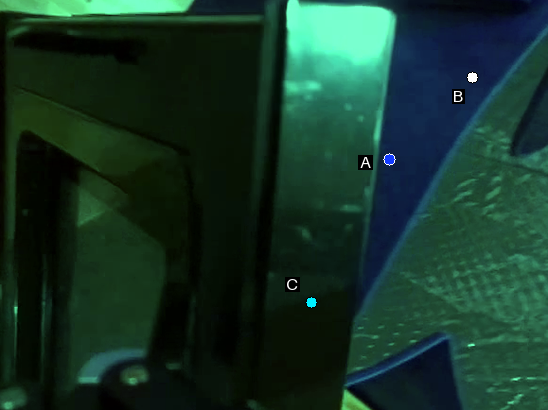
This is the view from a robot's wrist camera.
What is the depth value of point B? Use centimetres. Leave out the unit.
38.0
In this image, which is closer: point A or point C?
point C
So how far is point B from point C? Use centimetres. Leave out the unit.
27.6
